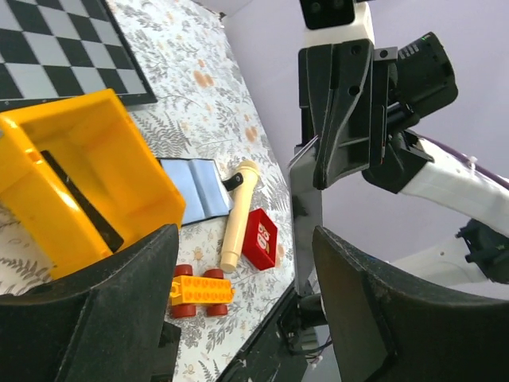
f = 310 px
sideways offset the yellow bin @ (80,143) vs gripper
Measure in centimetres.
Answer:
18.0 to the left
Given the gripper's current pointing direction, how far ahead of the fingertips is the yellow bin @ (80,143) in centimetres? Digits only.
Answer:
17.3
